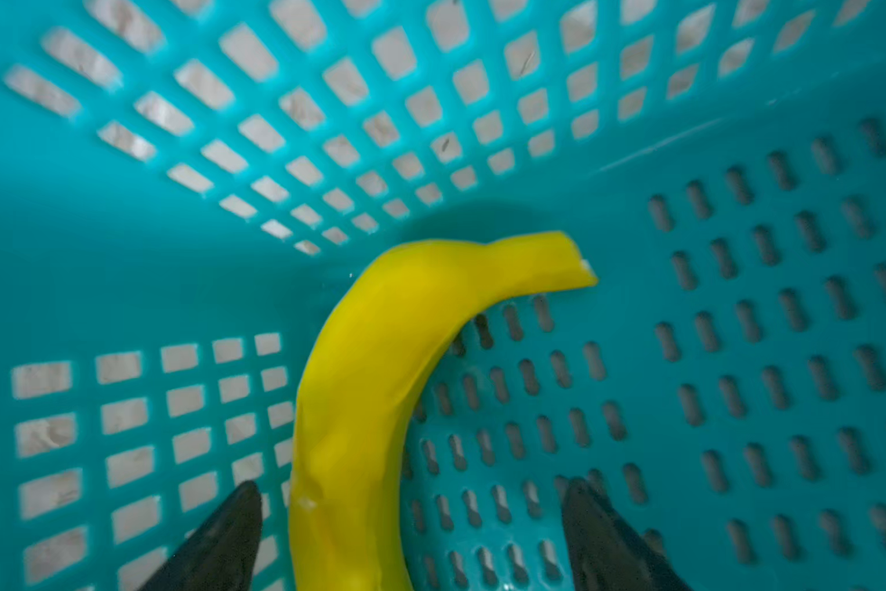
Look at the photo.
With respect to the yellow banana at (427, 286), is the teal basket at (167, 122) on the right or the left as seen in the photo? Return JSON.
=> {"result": "left"}
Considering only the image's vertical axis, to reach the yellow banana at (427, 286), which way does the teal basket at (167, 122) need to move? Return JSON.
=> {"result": "down"}
